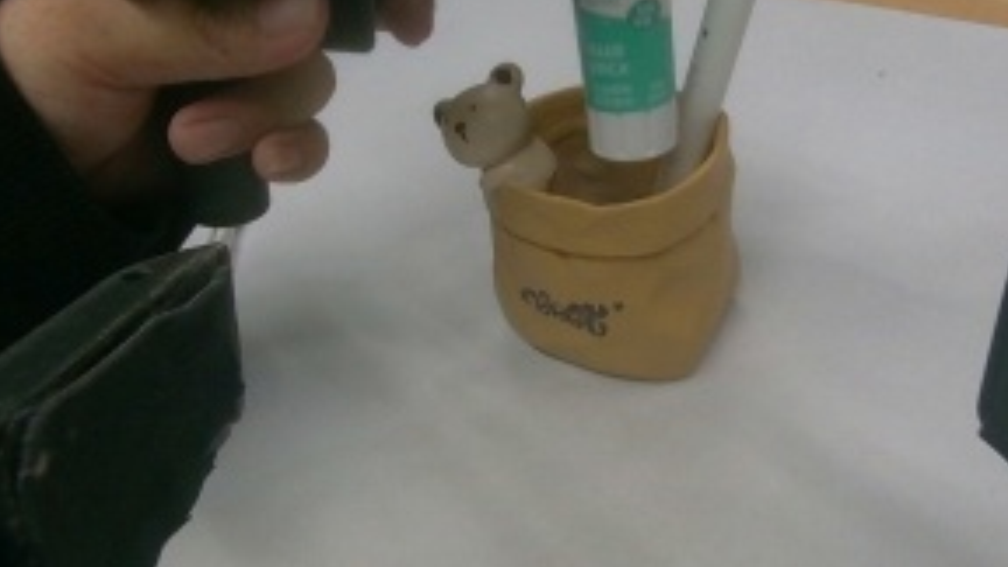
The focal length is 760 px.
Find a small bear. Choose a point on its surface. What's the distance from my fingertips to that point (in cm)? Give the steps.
Where the fingertips would meet: at (591, 274), depth ≈ 11.2 cm
Small bear: at (491, 127), depth ≈ 21.6 cm
Ahead = object depth − fingertip depth = 21.6 − 11.2 = 10.4 cm
Right of the fingertips ≈ -2.0 cm
Down from the fingertips ≈ -3.6 cm
Distance = √(ahead² + right² + down²) = √(10.4² + (-2.0)² + (-3.6)²) = 11.2 cm
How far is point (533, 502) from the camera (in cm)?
22.9
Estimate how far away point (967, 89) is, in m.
0.34
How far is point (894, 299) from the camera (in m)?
0.26
